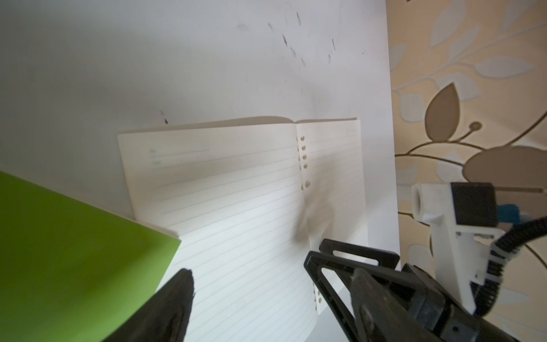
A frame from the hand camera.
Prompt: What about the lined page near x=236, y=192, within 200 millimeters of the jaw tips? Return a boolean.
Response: True

